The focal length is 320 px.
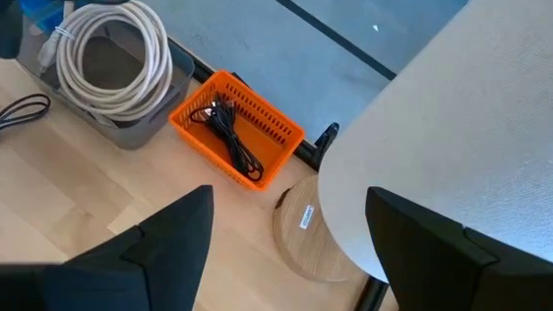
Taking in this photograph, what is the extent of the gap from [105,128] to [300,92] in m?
1.299

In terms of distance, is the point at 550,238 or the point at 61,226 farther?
the point at 61,226

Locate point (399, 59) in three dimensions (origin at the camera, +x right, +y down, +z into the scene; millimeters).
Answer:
(732, -576, 1921)

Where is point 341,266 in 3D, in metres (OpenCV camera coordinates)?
(0.082, 0.139, 0.410)

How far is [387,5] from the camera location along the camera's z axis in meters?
2.091

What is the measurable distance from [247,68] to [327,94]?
1.414 ft

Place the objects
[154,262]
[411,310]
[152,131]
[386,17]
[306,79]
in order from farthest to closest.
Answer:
1. [386,17]
2. [306,79]
3. [152,131]
4. [411,310]
5. [154,262]

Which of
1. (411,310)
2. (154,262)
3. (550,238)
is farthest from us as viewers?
(550,238)

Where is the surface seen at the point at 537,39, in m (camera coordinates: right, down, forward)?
(0.095, -0.042, 0.118)

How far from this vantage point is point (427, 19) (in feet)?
7.078

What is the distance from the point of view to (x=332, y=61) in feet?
5.762

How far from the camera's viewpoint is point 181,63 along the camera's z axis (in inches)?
16.31

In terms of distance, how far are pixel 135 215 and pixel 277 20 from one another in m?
1.608

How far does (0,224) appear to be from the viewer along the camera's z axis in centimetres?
34.9

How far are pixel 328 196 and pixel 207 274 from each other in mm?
210

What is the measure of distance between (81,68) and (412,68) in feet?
1.298

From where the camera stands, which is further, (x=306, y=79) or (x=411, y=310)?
(x=306, y=79)

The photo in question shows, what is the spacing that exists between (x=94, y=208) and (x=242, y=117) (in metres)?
0.233

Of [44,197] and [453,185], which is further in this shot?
[44,197]

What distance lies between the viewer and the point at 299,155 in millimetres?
481

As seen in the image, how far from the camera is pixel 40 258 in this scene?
34.9 cm

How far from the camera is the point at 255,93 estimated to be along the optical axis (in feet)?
1.469

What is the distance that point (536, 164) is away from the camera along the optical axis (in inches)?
5.00
